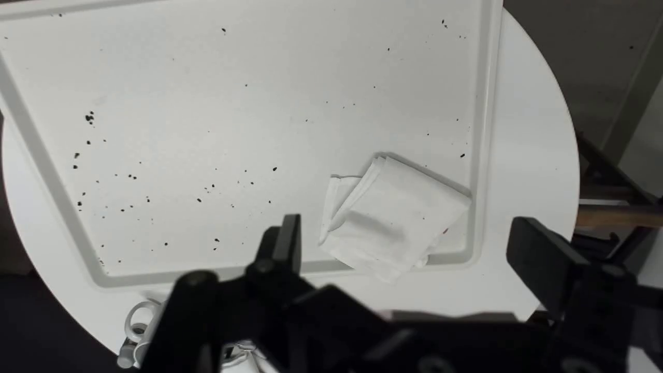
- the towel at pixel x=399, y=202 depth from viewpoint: 57 centimetres
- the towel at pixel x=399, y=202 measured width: 19 centimetres
